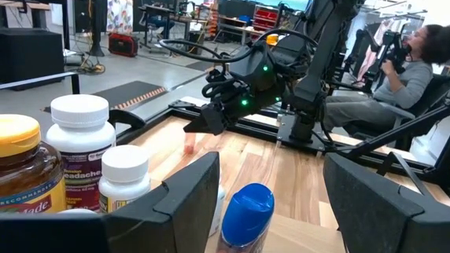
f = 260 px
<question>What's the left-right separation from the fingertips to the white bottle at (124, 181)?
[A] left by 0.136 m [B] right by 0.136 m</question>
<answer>A</answer>
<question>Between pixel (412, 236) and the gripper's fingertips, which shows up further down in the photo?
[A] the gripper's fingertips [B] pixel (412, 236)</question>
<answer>B</answer>
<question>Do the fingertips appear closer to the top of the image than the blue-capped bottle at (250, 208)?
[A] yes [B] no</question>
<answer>A</answer>
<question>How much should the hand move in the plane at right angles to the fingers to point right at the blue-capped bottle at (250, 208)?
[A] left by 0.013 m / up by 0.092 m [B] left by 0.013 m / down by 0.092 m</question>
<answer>B</answer>
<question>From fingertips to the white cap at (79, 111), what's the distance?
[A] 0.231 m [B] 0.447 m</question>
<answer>A</answer>
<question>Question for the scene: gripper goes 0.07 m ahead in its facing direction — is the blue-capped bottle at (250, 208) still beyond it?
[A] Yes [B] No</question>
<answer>A</answer>
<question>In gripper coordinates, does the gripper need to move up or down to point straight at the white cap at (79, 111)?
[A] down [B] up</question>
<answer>A</answer>
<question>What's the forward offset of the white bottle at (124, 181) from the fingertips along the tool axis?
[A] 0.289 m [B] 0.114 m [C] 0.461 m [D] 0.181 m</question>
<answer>B</answer>
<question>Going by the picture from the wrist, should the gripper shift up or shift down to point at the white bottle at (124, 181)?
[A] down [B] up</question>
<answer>A</answer>
